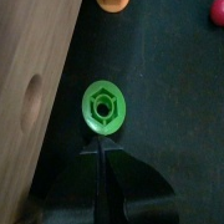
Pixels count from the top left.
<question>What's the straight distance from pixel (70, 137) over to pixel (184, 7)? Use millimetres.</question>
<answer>141</answer>
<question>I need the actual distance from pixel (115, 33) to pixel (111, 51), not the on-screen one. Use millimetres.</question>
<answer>15</answer>
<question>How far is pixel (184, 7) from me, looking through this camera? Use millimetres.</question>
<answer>192</answer>
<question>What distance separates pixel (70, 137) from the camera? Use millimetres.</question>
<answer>160</answer>
